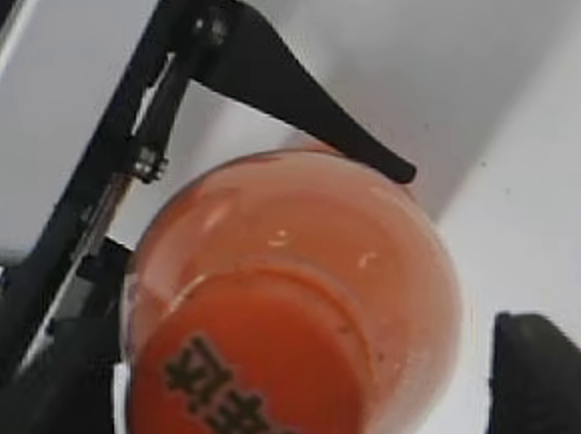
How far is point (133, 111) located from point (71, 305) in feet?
0.200

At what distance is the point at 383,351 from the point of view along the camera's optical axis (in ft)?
0.449

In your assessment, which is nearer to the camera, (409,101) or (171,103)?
(171,103)

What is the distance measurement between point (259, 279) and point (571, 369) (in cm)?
3.9

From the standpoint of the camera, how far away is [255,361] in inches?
4.47

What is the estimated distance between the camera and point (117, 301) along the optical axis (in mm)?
271

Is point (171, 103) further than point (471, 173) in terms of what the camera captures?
No

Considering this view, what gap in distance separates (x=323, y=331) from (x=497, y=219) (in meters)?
0.244

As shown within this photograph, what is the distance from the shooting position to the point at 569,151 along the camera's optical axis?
34.3cm

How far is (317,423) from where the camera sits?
114mm

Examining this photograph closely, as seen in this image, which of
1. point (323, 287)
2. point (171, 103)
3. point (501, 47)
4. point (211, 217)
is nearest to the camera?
point (323, 287)

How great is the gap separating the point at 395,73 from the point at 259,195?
0.198 metres

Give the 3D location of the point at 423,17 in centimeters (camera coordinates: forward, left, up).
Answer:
(34.7, -4.7, 7.1)

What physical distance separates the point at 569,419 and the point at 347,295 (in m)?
0.044

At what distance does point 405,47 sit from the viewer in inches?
13.70

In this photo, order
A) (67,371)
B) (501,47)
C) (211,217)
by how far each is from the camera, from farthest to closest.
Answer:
(501,47) → (211,217) → (67,371)

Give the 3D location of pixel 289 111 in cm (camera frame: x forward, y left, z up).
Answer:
(26.9, 0.0, 2.9)

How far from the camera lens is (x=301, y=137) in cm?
35.4

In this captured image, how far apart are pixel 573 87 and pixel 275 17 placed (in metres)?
0.109

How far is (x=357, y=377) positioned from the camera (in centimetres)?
11.5

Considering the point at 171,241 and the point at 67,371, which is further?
the point at 171,241

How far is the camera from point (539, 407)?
0.320ft

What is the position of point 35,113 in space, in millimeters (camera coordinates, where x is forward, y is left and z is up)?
(174, 45, 18)
